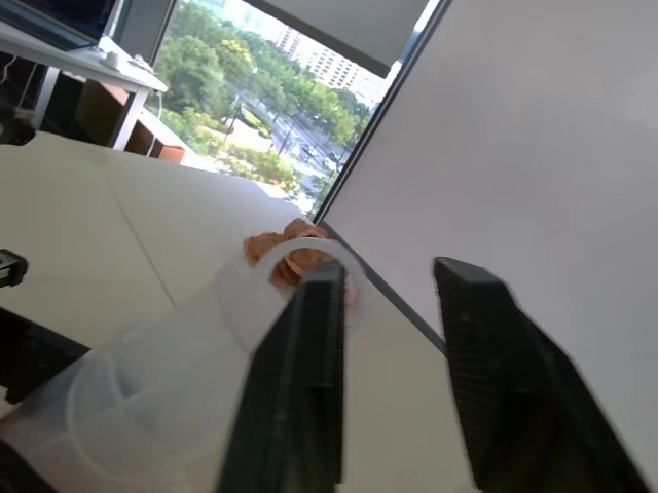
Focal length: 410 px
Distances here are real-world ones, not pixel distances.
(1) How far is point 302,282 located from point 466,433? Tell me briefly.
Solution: Around 4.2 centimetres, point to point.
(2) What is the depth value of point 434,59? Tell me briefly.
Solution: Close to 76.3 centimetres.
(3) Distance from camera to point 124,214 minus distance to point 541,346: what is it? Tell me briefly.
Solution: 44.8 centimetres farther.
